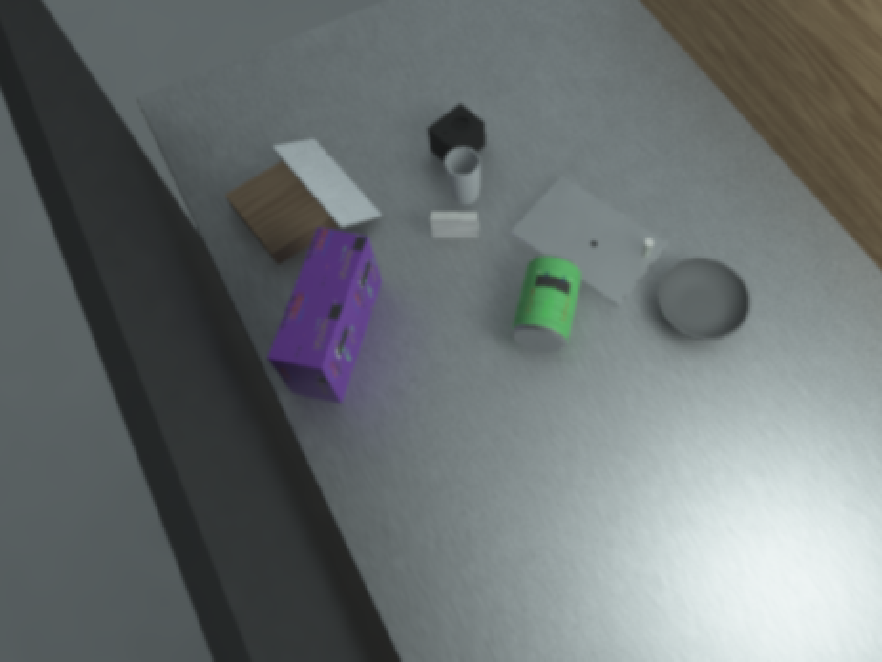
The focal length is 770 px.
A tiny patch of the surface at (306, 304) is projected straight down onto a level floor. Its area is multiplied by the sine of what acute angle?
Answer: Approximately 90°
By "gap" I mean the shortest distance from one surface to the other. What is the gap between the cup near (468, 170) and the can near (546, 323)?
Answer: Approximately 14.5 cm
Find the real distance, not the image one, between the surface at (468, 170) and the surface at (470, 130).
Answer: Approximately 5.8 cm
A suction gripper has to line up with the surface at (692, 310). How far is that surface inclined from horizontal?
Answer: Approximately 0°
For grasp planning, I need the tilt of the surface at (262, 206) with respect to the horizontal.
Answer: Approximately 0°
